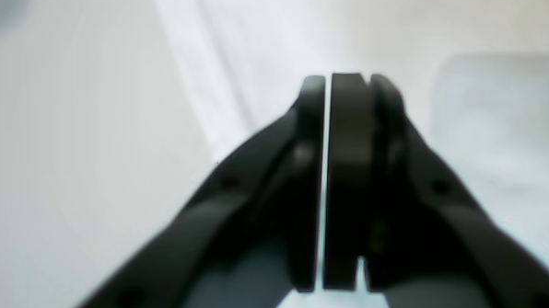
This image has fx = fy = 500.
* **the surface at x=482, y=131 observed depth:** 0.161 m
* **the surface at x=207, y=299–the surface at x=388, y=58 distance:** 0.120 m
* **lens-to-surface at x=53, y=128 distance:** 0.231 m
